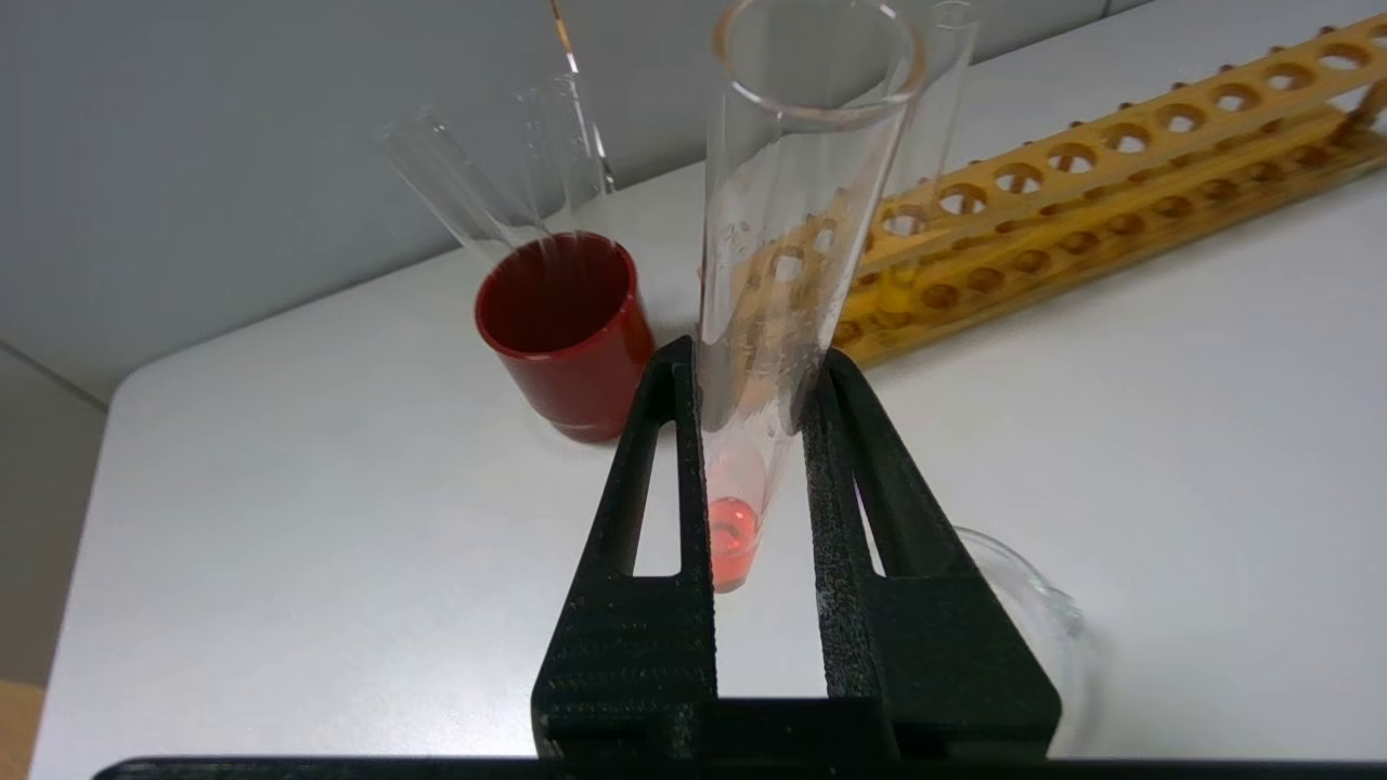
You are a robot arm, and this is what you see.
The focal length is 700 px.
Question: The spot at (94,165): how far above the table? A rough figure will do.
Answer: 0.14 m

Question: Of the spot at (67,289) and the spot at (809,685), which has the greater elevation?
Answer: The spot at (67,289)

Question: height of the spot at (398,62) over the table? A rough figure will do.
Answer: 0.13 m

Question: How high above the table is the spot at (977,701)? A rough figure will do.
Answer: 0.26 m

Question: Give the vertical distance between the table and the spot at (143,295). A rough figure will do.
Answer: 0.05 m

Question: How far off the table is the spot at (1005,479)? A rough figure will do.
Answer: 0.00 m

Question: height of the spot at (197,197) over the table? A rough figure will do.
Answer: 0.10 m

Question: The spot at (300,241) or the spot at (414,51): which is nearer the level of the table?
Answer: The spot at (300,241)

